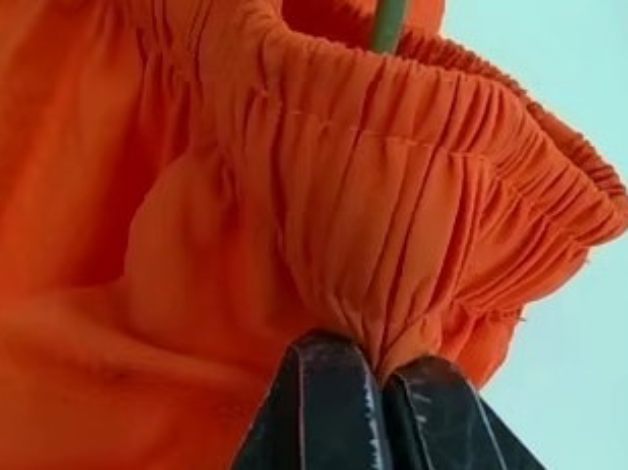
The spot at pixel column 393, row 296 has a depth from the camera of 8.6cm.
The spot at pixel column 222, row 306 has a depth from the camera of 10.6cm.
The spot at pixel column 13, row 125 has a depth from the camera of 13.7cm.
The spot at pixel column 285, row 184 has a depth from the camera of 8.8cm.
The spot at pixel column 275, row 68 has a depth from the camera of 8.5cm.
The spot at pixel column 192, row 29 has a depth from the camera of 11.2cm.
